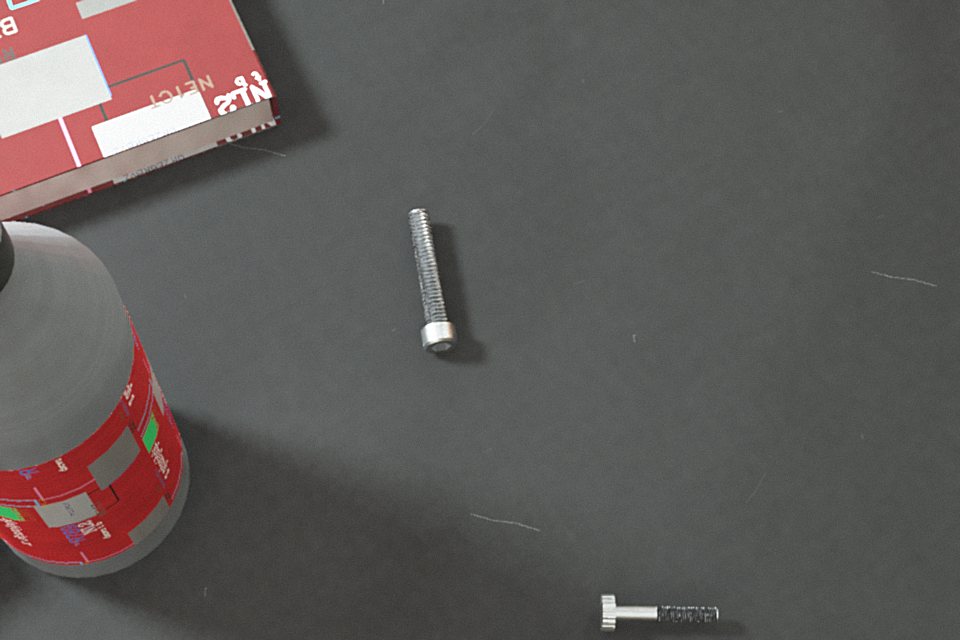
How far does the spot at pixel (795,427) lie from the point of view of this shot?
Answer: Maybe 56 centimeters.
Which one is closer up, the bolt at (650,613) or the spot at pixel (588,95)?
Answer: Looks like the bolt at (650,613).
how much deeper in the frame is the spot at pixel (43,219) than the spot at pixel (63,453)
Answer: 15 centimeters, approximately.
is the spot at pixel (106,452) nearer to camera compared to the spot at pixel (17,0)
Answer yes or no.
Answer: yes
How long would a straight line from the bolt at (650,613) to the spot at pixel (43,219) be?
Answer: About 27 centimeters apart.
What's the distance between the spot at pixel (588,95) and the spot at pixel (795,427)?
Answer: About 15 centimeters.
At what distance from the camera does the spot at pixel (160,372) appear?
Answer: It's roughly 57 centimeters from the lens.
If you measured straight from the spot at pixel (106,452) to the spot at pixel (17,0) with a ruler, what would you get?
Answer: Best guess: 23 centimeters.
